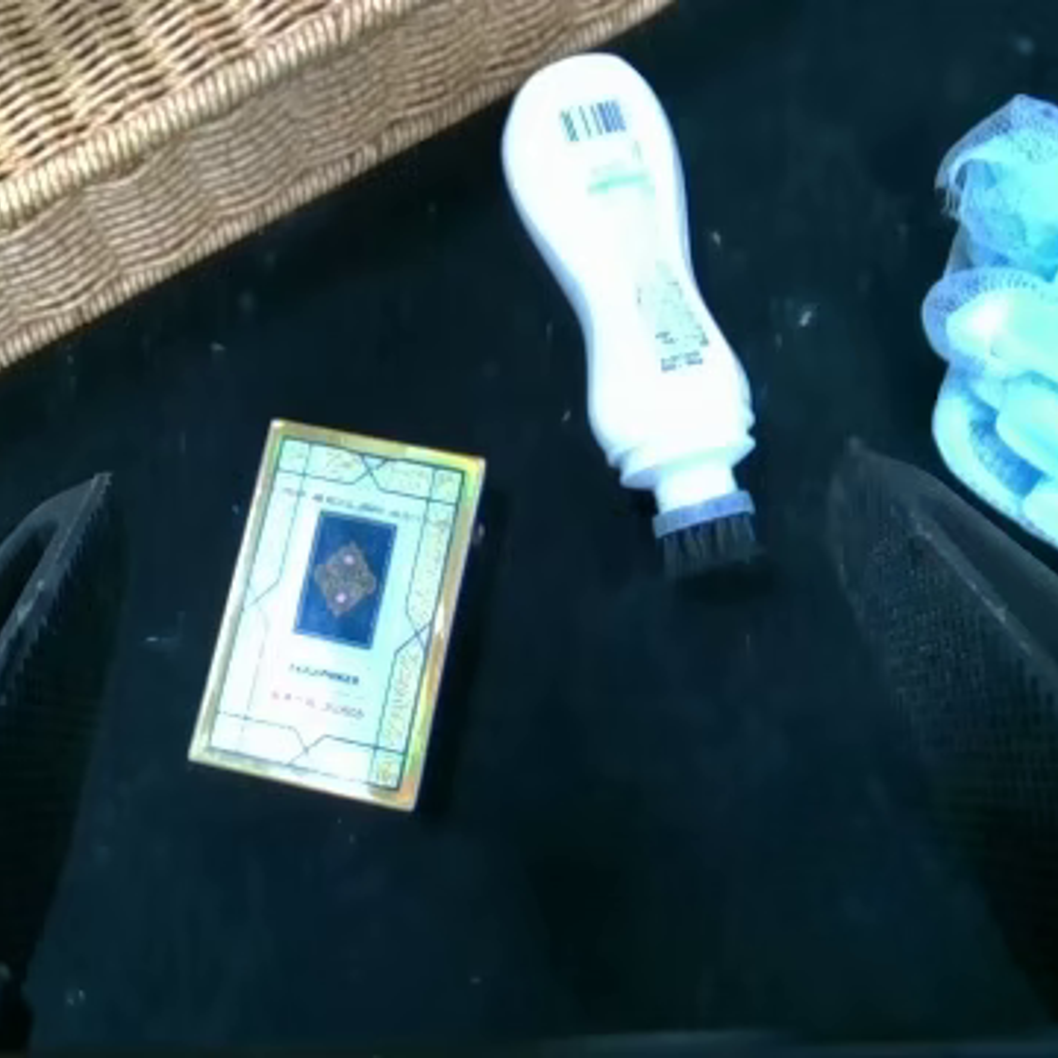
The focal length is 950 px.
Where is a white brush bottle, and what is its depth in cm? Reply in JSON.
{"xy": [592, 163], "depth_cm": 26.0}
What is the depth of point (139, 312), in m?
0.30
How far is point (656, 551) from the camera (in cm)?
27.2
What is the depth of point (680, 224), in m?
0.26
